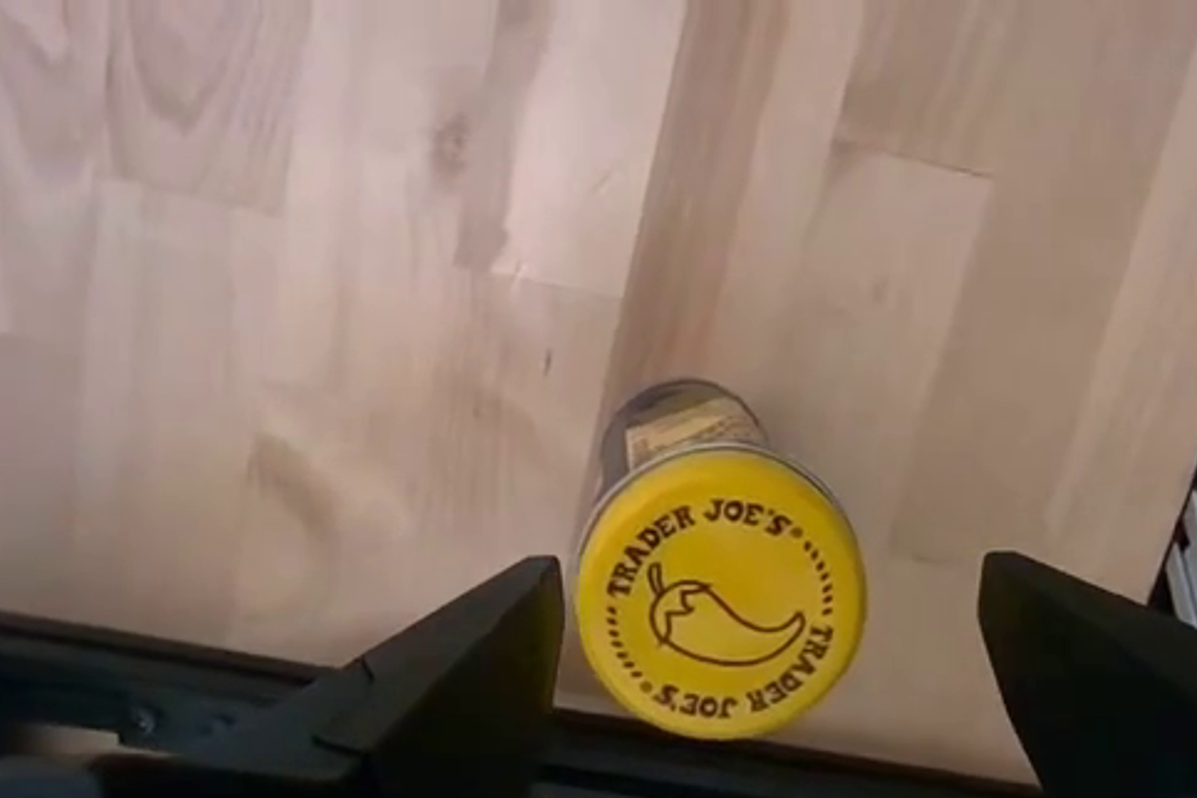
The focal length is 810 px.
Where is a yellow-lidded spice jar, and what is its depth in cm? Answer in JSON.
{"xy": [714, 591], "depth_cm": 13.1}
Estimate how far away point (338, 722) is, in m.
0.062
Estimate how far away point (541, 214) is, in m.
0.217
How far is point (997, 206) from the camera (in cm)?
22.6
